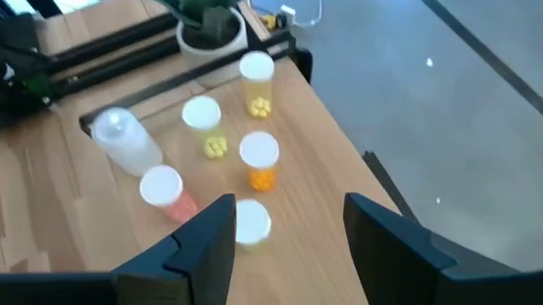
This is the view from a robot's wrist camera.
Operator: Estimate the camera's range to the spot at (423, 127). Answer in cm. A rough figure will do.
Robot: 144 centimetres
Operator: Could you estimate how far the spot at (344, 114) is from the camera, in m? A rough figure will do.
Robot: 1.47 metres
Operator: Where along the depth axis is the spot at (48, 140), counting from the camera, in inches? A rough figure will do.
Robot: 18 inches
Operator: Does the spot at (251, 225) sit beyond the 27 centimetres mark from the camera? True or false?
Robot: False
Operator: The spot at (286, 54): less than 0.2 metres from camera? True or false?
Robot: False
